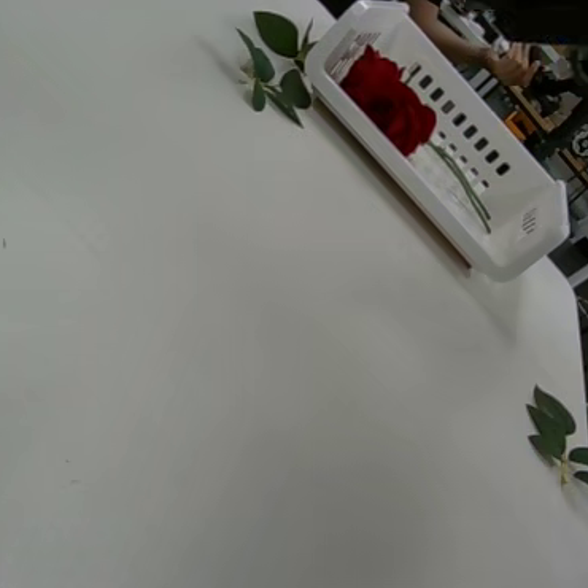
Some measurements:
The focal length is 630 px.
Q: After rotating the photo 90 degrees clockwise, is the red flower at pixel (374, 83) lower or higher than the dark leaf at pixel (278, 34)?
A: lower
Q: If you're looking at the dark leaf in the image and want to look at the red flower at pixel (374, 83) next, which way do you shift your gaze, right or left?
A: right
